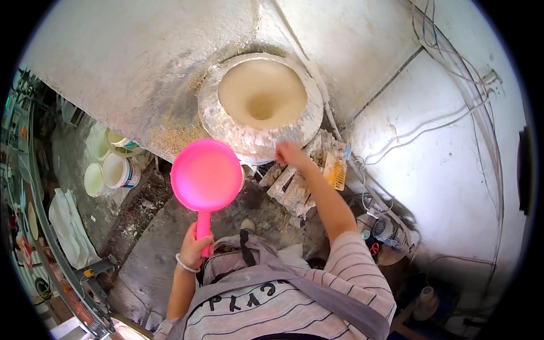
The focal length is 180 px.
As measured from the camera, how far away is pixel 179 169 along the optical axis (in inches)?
15.72

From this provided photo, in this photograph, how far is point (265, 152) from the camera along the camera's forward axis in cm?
61.9

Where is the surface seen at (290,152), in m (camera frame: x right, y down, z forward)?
(0.068, -0.051, 0.471)

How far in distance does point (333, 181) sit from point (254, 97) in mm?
495

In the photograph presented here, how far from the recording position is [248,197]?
52.74 inches

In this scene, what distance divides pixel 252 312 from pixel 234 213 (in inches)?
45.15

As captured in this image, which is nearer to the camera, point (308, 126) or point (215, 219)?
point (308, 126)

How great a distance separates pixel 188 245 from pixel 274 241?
1.099m

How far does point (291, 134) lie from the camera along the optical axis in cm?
60.9

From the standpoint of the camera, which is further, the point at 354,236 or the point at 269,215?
the point at 269,215

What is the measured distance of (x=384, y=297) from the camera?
14.5cm

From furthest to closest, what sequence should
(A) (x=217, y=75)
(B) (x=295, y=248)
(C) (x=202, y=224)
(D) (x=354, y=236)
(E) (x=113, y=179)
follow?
(B) (x=295, y=248)
(E) (x=113, y=179)
(A) (x=217, y=75)
(C) (x=202, y=224)
(D) (x=354, y=236)

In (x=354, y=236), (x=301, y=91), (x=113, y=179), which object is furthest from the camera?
(x=113, y=179)

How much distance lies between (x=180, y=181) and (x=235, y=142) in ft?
0.844

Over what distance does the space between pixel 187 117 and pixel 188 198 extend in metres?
0.562

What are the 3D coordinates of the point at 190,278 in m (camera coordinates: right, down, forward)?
(-0.174, 0.248, 0.321)

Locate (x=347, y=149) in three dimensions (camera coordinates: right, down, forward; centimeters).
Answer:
(37.3, -10.0, 73.2)

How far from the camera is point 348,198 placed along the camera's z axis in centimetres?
132.5

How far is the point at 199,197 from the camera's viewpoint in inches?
15.87

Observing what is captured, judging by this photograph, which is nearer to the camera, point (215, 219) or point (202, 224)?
point (202, 224)

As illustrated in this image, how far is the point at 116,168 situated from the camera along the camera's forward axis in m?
0.884

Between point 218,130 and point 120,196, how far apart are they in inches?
49.35

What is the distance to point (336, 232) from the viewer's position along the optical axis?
1.277 ft
